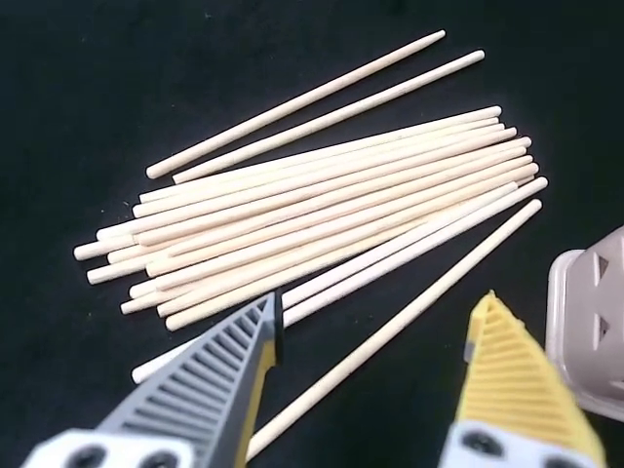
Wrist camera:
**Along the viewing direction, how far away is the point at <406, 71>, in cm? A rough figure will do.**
about 25 centimeters

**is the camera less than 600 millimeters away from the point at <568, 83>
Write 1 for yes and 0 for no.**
1

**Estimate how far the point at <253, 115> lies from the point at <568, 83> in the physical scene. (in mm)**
about 188 millimeters

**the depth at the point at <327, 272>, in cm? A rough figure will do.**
about 19 centimeters

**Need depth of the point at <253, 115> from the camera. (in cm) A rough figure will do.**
about 23 centimeters

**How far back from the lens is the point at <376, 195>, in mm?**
about 209 millimeters

